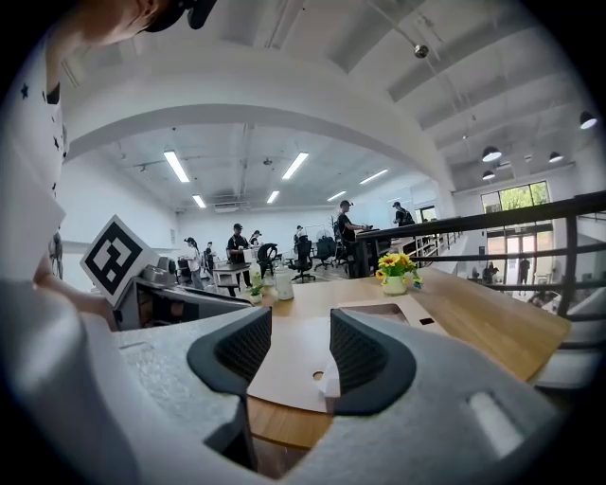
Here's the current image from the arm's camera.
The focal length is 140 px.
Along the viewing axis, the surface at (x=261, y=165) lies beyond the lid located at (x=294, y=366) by 11.8 ft.
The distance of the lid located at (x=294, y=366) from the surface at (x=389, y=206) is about 19.5 ft.
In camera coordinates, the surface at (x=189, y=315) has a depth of 0.4 ft.
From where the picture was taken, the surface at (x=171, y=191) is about 11.9 ft away.
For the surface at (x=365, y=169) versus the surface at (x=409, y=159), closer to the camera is the surface at (x=409, y=159).
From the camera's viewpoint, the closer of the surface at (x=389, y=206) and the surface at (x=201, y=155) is the surface at (x=201, y=155).
